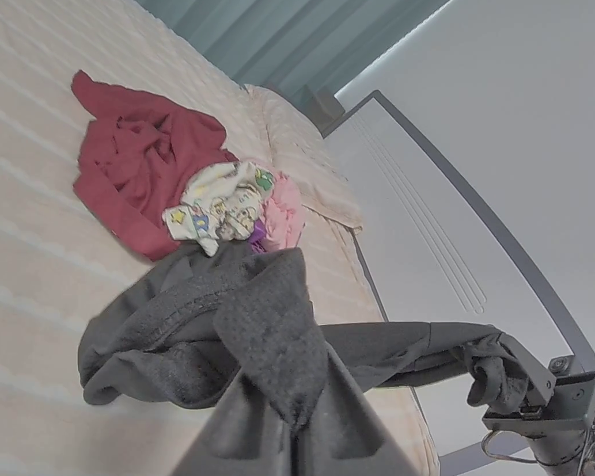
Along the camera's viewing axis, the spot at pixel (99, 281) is 12.8 in out.
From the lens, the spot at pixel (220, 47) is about 52.9 in away.
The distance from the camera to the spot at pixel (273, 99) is 46.6 in.
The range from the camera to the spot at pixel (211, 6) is 46.0 in.
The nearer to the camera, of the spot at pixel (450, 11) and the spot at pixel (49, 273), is the spot at pixel (49, 273).
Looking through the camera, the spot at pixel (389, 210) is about 40.8 in away.
